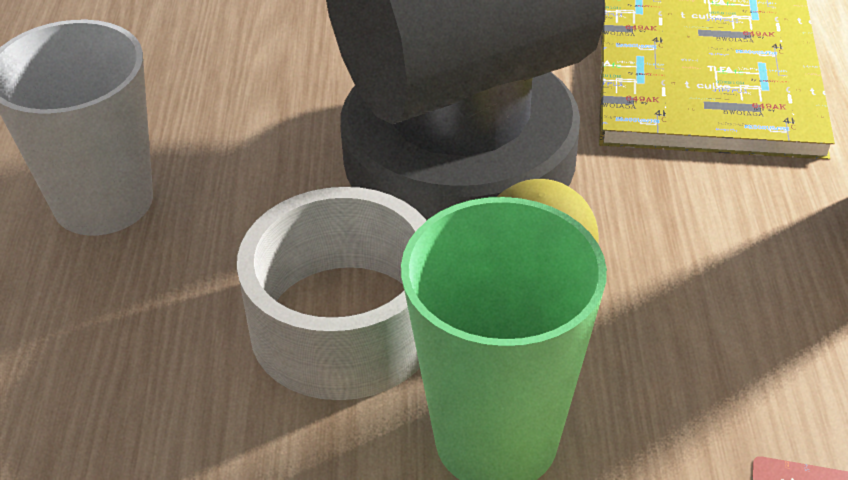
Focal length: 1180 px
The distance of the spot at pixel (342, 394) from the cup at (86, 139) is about 17 centimetres.
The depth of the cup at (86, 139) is 56 centimetres.
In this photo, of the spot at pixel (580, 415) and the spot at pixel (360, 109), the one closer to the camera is the spot at pixel (580, 415).
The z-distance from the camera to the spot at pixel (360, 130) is 62 centimetres.
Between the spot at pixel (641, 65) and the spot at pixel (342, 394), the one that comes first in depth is the spot at pixel (342, 394).
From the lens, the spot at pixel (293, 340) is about 51 centimetres away.
